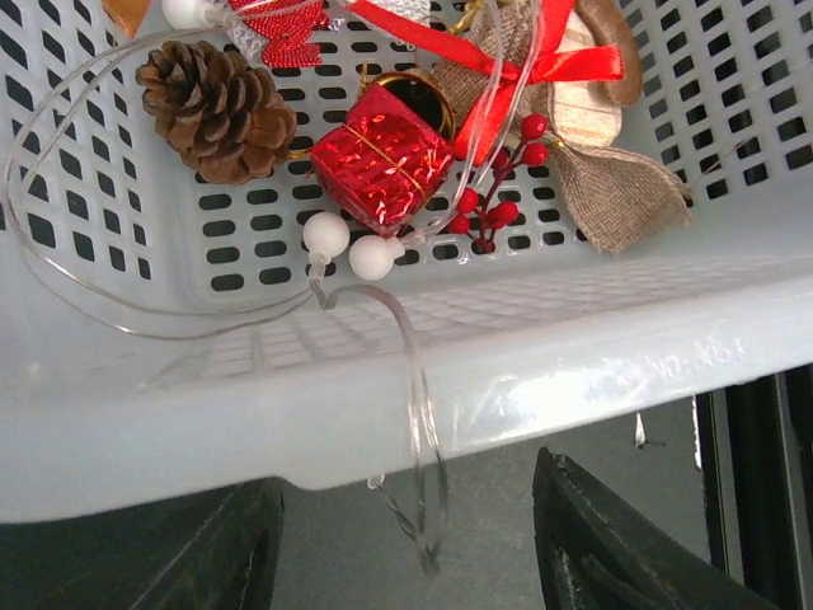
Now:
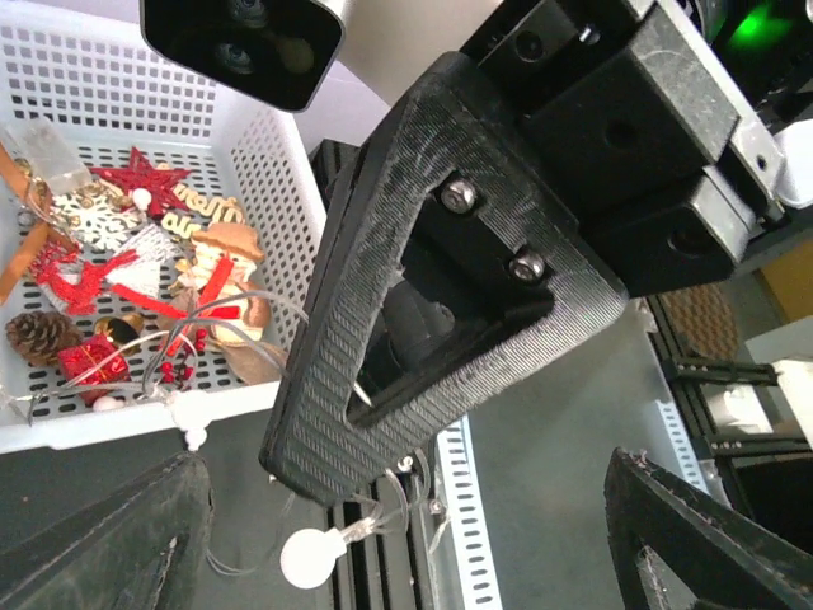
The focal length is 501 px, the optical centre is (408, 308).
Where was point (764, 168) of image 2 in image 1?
moved
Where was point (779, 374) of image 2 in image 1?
out of view
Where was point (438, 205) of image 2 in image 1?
moved
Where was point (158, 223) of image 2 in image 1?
out of view
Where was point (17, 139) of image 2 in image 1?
out of view
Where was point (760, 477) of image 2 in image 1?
out of view
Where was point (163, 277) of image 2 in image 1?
[434, 8]
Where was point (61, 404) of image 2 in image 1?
[263, 267]
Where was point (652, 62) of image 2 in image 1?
out of view
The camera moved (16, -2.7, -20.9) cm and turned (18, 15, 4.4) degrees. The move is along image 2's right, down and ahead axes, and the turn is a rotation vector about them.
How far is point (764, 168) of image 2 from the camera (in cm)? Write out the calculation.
In image 1: it moved, so can't triangulate
Depth ≈ 9.2 cm
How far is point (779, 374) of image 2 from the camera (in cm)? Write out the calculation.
In image 1: out of view, so can't triangulate
Depth ≈ 84.6 cm
